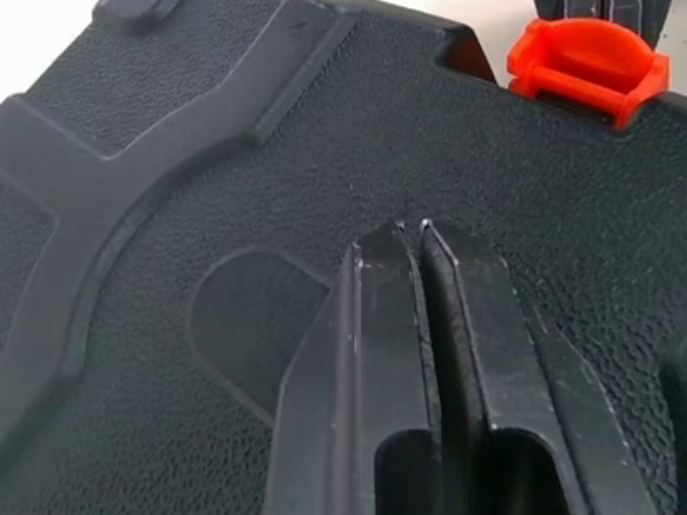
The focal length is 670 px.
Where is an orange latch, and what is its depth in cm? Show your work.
Position in the image: (589, 62)
Edge pixels: (517, 42), (663, 91)
Size in the image = √((663 − 517)² + (91 − 42)²) = 154 px
Real size ≈ 2.7 cm
Distance from the camera = focal length × real size ÷ size in the image = 670 × 2.7 ÷ 154 = 11.7 cm
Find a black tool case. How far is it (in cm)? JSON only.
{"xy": [269, 301], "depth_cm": 11.2}
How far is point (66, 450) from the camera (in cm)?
11.3
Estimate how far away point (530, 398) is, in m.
0.06
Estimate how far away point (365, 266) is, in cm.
8.8
